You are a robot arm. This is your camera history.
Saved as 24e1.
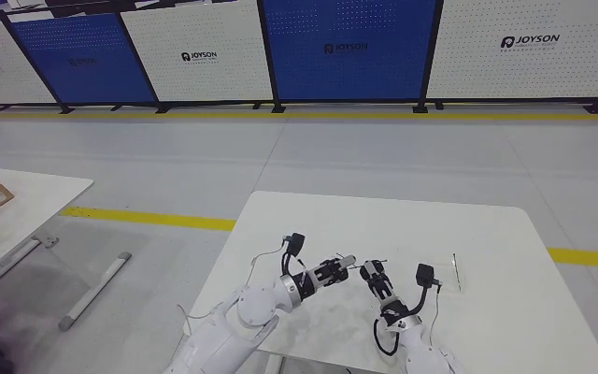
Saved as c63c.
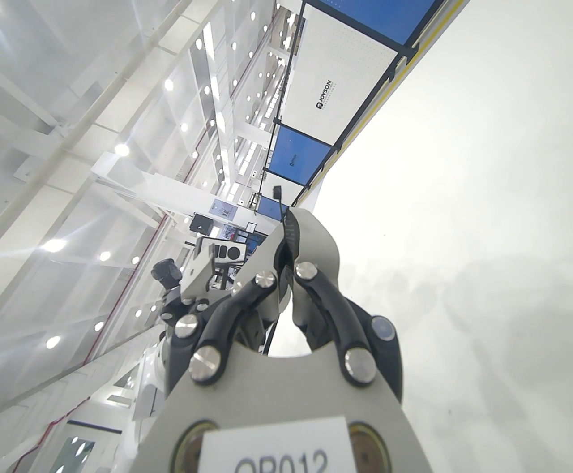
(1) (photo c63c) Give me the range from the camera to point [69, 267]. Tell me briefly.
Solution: Looks like 380.5cm.
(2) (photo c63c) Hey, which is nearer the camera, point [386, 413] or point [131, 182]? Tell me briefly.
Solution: Point [386, 413] is closest.
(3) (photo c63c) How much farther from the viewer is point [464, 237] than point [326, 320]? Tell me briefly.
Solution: Roughly 8.0cm farther from the camera.
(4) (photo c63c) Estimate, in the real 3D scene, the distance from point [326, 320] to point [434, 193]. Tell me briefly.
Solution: I'd say 18.9cm.
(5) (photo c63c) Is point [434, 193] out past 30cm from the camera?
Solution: no
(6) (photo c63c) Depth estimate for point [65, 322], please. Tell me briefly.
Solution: About 404.6cm.
